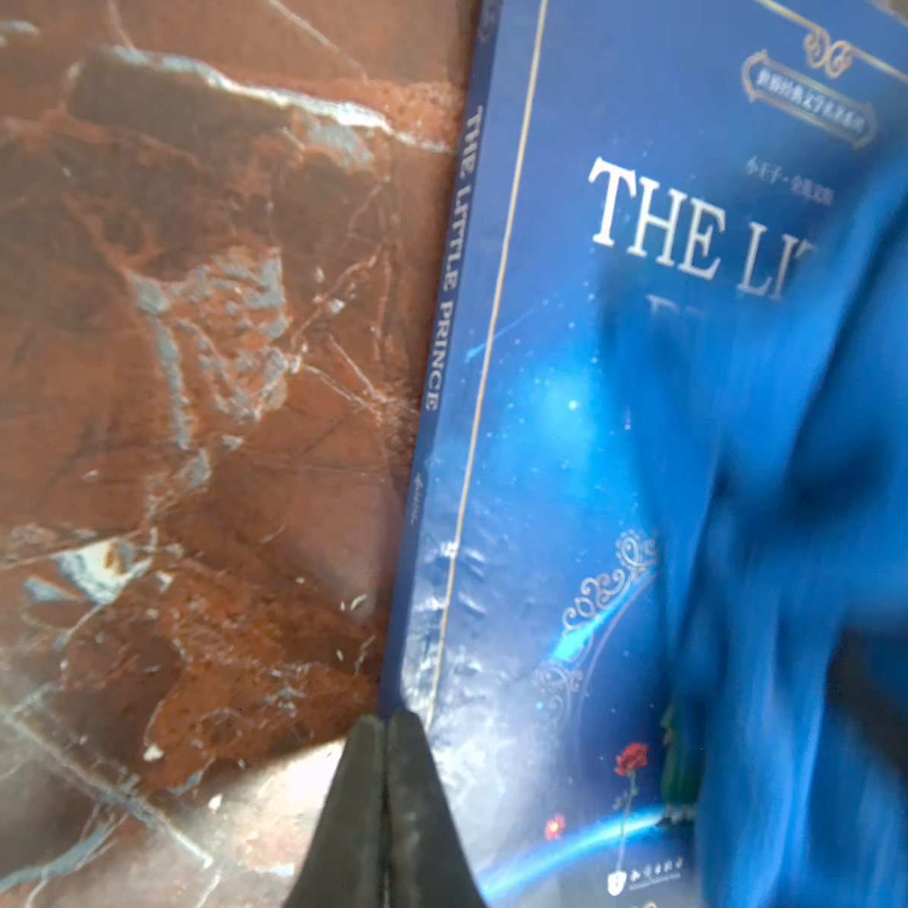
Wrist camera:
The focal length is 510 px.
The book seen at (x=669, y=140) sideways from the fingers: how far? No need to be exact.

Right by 58 mm

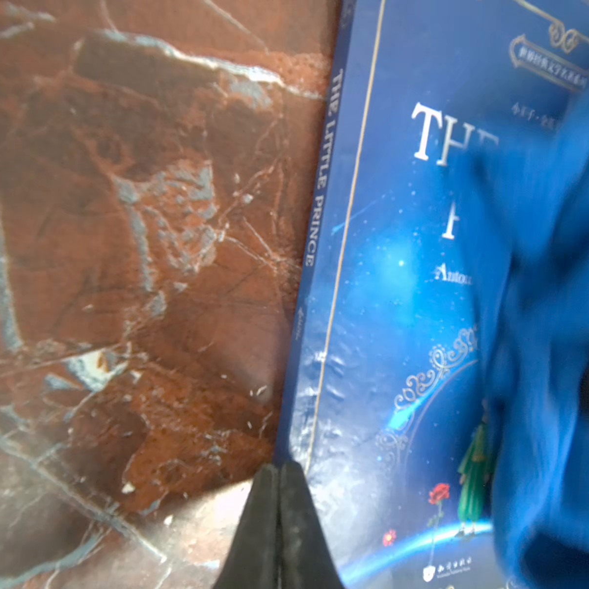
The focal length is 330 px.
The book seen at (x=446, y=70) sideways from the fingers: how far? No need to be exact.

Right by 51 mm

